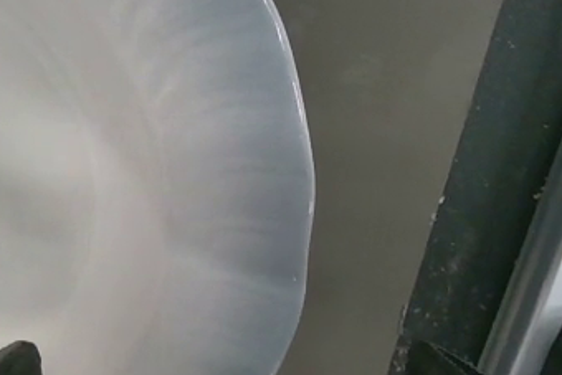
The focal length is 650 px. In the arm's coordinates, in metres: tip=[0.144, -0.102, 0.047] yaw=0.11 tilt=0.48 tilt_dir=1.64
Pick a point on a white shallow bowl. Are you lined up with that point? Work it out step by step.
White shallow bowl: at (5, 104)
Going straight down, the gripper lands at: (223, 348)
Offset right in the image: about -0.052 m
Offset up in the image: about 0.052 m
Image right, in the arm's axes = (cos(yaw), sin(yaw)) = (cos(0.11), sin(0.11)) = (0.994, 0.110)
Image up, in the arm's axes = (-sin(yaw), cos(yaw)) = (-0.110, 0.994)
Move = offset right * image right + offset up * image up = -0.052 * (0.994, 0.110) + 0.052 * (-0.110, 0.994) = (-0.057, 0.046) m
New position = tip + move = (0.144, -0.102) + (-0.057, 0.046) = (0.087, -0.056) m
Distance to move = sqrt((-0.057)^2 + 0.046^2) = 0.073 m
Lined up (within 0.02 m)? 0.073 >= 0.02, so no
